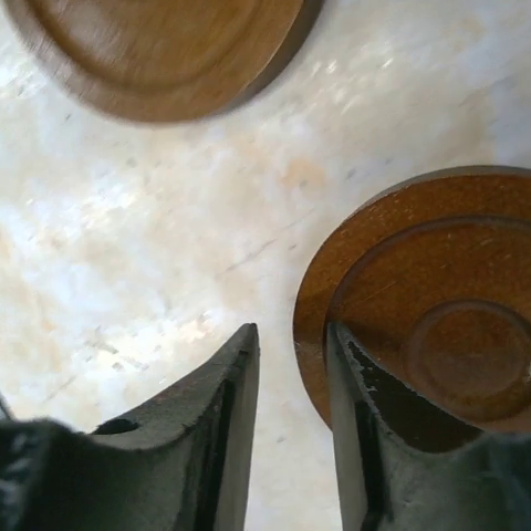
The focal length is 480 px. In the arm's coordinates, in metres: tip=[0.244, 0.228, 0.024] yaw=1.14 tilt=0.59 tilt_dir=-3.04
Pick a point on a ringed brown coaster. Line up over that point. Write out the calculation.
Ringed brown coaster: pixel (502, 287)
Going straight down, the gripper lands at: (297, 328)
Gap right in the picture ≈ 0.058 m
Gap up in the picture ≈ 0.023 m
Picture right, in the arm's axes = (cos(yaw), sin(yaw)) = (cos(1.14), sin(1.14)) = (0.418, 0.909)
Picture up, in the arm's axes = (-sin(yaw), cos(yaw)) = (-0.909, 0.418)
Move = gap right · picture right + gap up · picture up = 0.058 · (0.418, 0.909) + 0.023 · (-0.909, 0.418) = (0.003, 0.062) m
New position = tip + move = (0.244, 0.228) + (0.003, 0.062) = (0.247, 0.290) m
Distance to move = √(0.003² + 0.062²) = 0.062 m
Lined up before moving (within 0.02 m)? 0.062 ≥ 0.02, so no
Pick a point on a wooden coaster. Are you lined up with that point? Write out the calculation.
Wooden coaster: pixel (163, 61)
Going straight down, the gripper lands at: (297, 328)
Gap right in the picture ≈ -0.043 m
Gap up in the picture ≈ 0.078 m
Picture right, in the arm's axes = (cos(yaw), sin(yaw)) = (cos(1.14), sin(1.14)) = (0.418, 0.909)
Picture up, in the arm's axes = (-sin(yaw), cos(yaw)) = (-0.909, 0.418)
Move = gap right · picture right + gap up · picture up = -0.043 · (0.418, 0.909) + 0.078 · (-0.909, 0.418) = (-0.089, -0.006) m
New position = tip + move = (0.244, 0.228) + (-0.089, -0.006) = (0.155, 0.222) m
Distance to move = √((-0.089)² + (-0.006)²) = 0.089 m
Lined up (within 0.02 m)? 0.089 ≥ 0.02, so no
